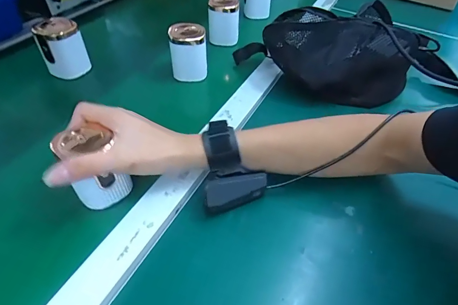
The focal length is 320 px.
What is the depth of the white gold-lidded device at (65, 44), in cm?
49.1
